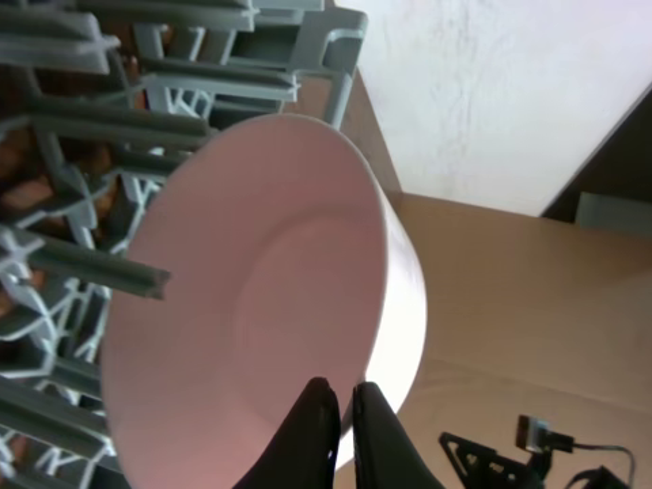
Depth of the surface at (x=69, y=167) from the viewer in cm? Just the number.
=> 19.9
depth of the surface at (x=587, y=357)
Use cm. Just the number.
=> 101.3
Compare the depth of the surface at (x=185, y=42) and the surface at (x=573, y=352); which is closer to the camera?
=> surface at (x=185, y=42)
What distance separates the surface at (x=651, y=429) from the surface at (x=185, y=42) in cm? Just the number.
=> 120.7
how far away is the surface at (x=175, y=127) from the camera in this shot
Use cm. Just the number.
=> 17.2
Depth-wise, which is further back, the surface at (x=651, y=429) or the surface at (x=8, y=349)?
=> surface at (x=651, y=429)
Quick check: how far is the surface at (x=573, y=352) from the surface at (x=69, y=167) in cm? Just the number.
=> 112.3
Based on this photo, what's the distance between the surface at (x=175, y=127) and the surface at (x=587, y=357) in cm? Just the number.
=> 112.5
